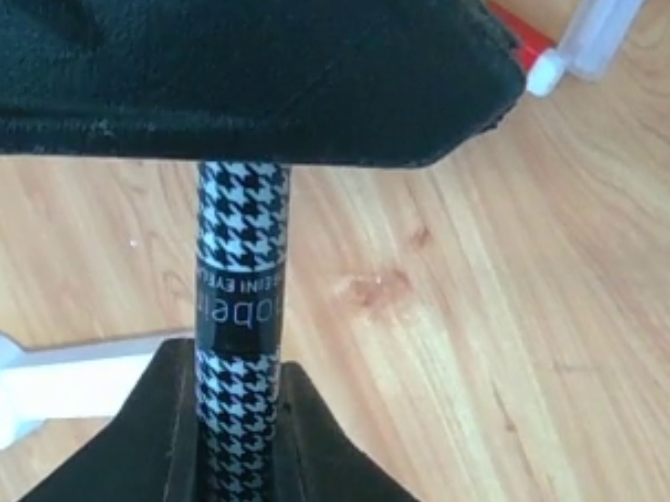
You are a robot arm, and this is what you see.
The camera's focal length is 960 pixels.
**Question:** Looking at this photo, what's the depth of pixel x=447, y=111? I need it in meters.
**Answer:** Its depth is about 0.085 m.

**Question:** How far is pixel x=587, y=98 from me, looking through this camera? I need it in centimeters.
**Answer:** Around 28.2 cm.

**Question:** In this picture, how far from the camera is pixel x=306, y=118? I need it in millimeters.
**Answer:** I'd say 82 mm.

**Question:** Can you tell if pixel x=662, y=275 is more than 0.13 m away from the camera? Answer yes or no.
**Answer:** Yes

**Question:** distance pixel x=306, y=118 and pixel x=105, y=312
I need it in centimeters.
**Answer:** My estimate is 37.6 cm.

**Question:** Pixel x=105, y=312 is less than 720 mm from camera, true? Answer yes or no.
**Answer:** Yes

